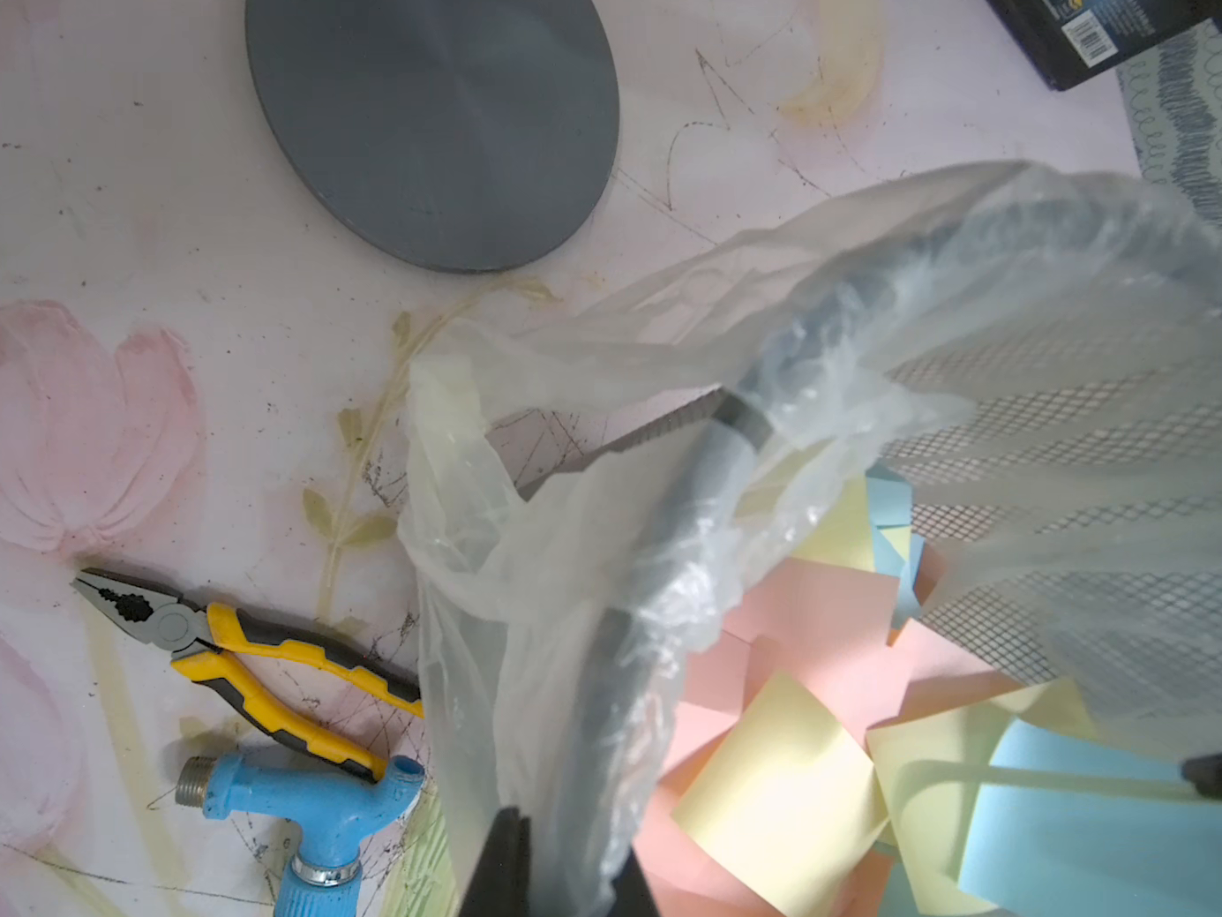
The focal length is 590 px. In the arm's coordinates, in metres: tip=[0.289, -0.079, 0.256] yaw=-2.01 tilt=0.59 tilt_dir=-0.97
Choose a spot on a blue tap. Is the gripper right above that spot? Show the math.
Blue tap: at (305, 822)
Going straight down, the gripper lands at: (422, 634)
Gap right in the image: about -0.052 m
Gap up in the image: about -0.084 m
Image right, in the arm's axes = (cos(yaw), sin(yaw)) = (cos(-2.01), sin(-2.01)) = (-0.425, -0.905)
Image up, in the arm's axes = (-sin(yaw), cos(yaw)) = (0.905, -0.425)
Move = gap right * image right + gap up * image up = -0.052 * (-0.425, -0.905) + (-0.084) * (0.905, -0.425) = (-0.054, 0.083) m
Goal = tip + move = (0.289, -0.079) + (-0.054, 0.083) = (0.235, 0.004) m
Length of the move = sqrt((-0.054)^2 + 0.083^2) = 0.099 m
Lined up (within 0.02 m)? 0.099 >= 0.02, so no
